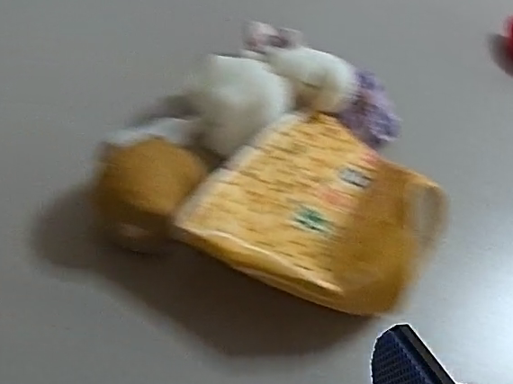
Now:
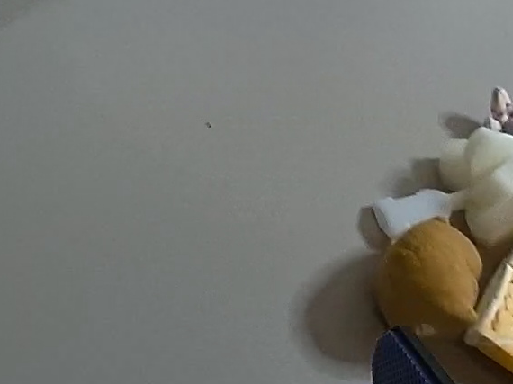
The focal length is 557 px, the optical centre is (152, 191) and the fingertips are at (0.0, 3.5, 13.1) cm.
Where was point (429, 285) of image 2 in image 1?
[120, 188]
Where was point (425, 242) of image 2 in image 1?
[125, 154]
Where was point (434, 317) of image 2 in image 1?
[134, 216]
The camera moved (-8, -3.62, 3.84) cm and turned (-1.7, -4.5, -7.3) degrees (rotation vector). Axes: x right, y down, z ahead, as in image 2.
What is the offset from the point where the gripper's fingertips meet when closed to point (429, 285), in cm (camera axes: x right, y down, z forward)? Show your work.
Same point in image 1: (120, 188)
Lens distortion: too large to triangulate
Depth by eye ~ 15.6 cm
Right of the camera ~ 8.6 cm
Down from the camera ~ 2.9 cm
Offset = (right, down, depth) - fingertips = (8.6, 2.9, 15.6) - (0.0, 3.5, 13.1) = (8.6, -0.6, 2.5) cm
Would the fingertips close on that exact spot? no
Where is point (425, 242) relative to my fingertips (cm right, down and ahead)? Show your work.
Same point in image 1: (125, 154)
Lens distortion: too large to triangulate
Depth by eye ~ 16.4 cm
Right of the camera ~ 8.8 cm
Down from the camera ~ 1.7 cm
Offset = (right, down, depth) - fingertips = (8.8, 1.7, 16.4) - (0.0, 3.5, 13.1) = (8.8, -1.8, 3.3) cm
Would the fingertips close on that exact spot? no
